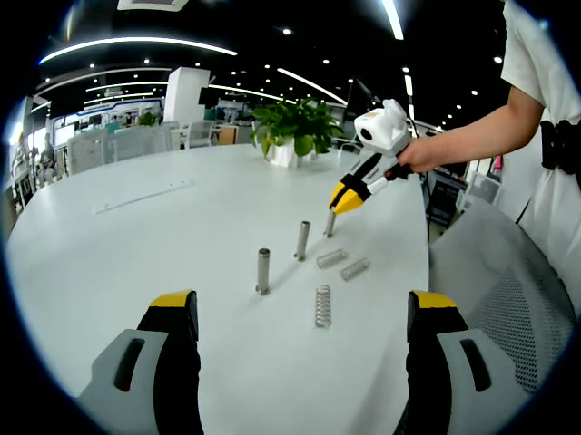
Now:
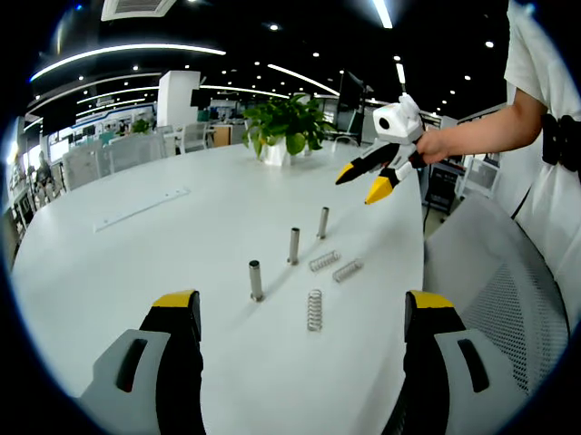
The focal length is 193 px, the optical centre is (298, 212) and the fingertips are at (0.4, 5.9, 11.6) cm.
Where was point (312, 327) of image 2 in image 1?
[319, 323]
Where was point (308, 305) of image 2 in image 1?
[316, 301]
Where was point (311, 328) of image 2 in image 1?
[319, 324]
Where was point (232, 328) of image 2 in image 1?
[235, 320]
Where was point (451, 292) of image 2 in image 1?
[455, 295]
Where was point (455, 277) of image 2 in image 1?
[459, 281]
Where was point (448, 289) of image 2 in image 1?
[452, 293]
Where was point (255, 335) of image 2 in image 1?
[259, 329]
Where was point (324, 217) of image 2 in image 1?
[332, 216]
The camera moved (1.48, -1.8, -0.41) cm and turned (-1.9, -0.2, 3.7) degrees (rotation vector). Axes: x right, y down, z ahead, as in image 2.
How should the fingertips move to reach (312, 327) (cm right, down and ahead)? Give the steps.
In image 1: (319, 323)
Lens distortion: too large to triangulate
Depth by eye ~ 18.4 cm
Right of the camera ~ 1.5 cm
Down from the camera ~ 12.6 cm
From the fingertips = (right, down, depth) - fingertips = (1.5, 12.6, 18.4) - (0.4, 5.9, 11.6) = (1.1, 6.7, 6.8) cm
If I closed now, would that point be between the fingertips? no
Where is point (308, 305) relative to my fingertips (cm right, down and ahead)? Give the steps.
In image 1: (316, 301)
Lens distortion: small
With the camera's turn undone = (316, 301) rotated by (1.9, 0.2, -3.7) degrees = (322, 292)
Parallax in x = 322 - 308 = 14 px
Pixels from centre = 322 - 298 = 24 px
Depth = (focal length * move right - pixels from centre * move ahead) / parallax = (193 * 1.48 - 24 * (-0.41)) / 14 = (285.64 - (-9.84)) / 14 = 295.48 / 14 = 21.1 cm
Right of the camera ~ 1.2 cm
Down from the camera ~ 11.2 cm
From the fingertips = (right, down, depth) - fingertips = (1.2, 11.2, 21.1) - (0.4, 5.9, 11.6) = (0.8, 5.3, 9.5) cm
If I closed now, would that point be between the fingertips? no
